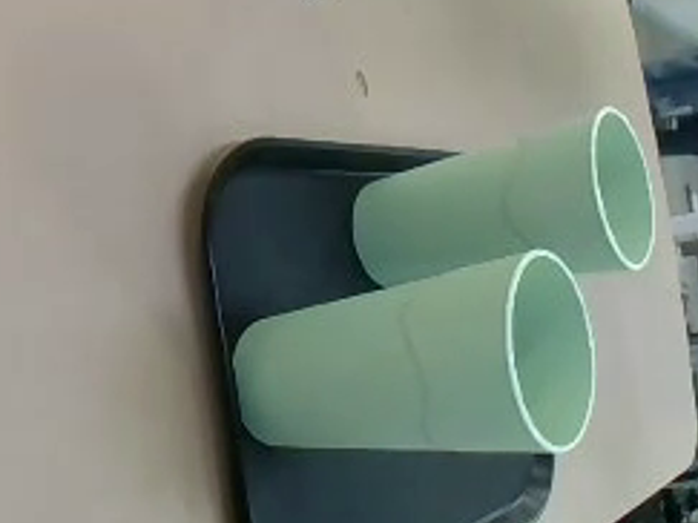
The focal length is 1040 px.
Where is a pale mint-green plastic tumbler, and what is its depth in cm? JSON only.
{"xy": [469, 357], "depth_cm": 40.9}
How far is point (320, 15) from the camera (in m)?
0.61
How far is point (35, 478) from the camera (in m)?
0.42
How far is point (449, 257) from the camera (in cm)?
56.1
